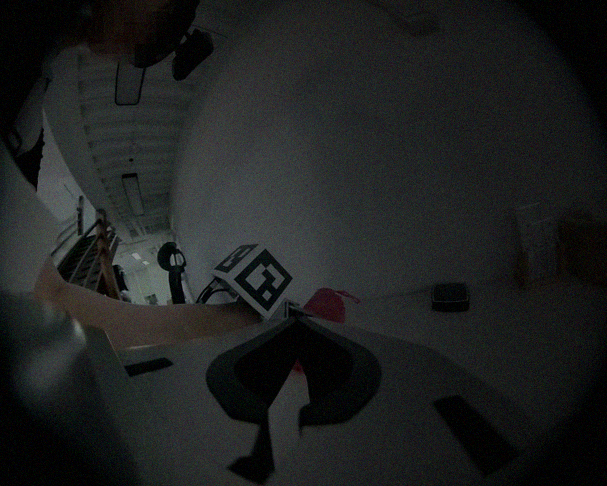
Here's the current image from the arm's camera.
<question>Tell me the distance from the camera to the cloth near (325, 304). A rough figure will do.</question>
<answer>248 mm</answer>
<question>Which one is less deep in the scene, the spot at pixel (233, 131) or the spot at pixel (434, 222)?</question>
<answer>the spot at pixel (434, 222)</answer>
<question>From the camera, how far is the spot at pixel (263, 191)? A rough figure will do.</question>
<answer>446 mm</answer>
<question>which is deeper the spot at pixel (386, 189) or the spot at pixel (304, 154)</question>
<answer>the spot at pixel (304, 154)</answer>
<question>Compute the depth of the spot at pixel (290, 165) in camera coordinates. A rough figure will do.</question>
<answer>360 mm</answer>
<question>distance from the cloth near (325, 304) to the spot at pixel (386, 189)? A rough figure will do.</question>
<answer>246 mm</answer>
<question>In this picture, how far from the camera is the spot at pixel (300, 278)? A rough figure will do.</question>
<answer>436 mm</answer>
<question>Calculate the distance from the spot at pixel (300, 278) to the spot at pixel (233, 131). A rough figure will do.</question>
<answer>651 mm</answer>
